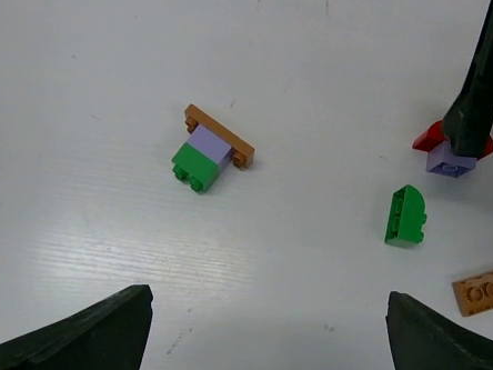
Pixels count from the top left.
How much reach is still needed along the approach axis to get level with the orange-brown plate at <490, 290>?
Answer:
14.0 centimetres
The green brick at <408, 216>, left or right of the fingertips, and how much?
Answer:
10.7 centimetres right
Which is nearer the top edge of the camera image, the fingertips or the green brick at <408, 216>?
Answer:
the green brick at <408, 216>
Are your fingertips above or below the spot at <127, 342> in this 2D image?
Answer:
above
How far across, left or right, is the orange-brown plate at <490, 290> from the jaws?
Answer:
19.0 centimetres right
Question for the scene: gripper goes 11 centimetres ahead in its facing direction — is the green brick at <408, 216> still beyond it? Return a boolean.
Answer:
true
